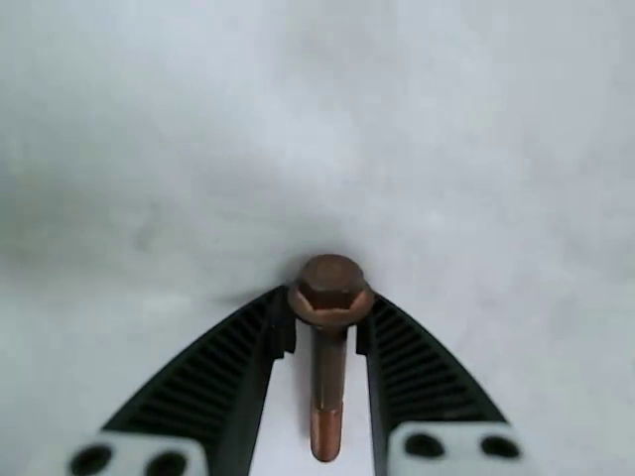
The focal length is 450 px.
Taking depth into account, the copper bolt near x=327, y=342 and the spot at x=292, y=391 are 4.4 cm apart.
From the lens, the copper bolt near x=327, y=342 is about 11.8 cm away.
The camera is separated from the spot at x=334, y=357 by 12.2 cm.
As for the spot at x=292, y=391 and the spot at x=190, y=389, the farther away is the spot at x=292, y=391.
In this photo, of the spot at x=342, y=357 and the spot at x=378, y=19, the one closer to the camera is the spot at x=378, y=19.
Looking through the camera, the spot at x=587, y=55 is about 10.3 cm away.
